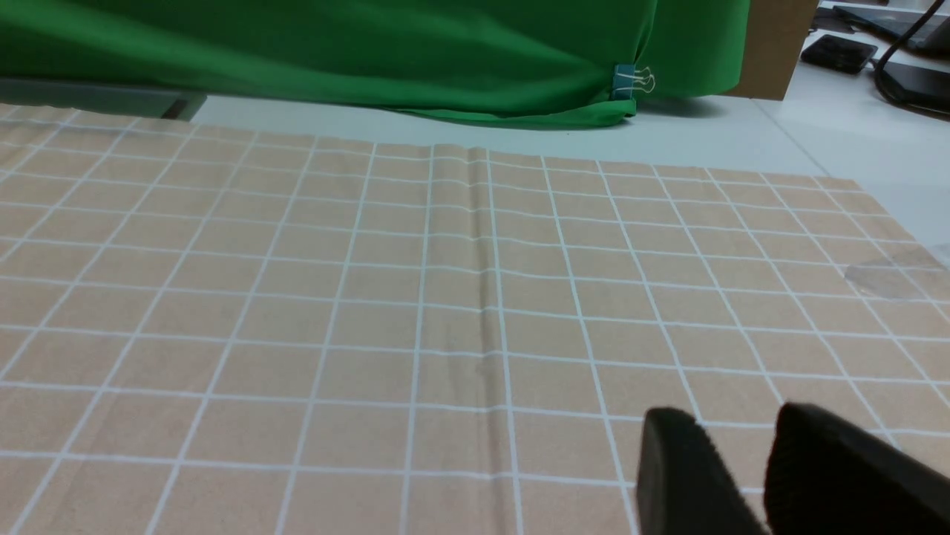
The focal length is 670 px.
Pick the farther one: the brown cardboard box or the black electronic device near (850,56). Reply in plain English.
The farther one is the black electronic device.
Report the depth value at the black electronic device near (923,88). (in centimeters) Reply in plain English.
Approximately 68.7cm.
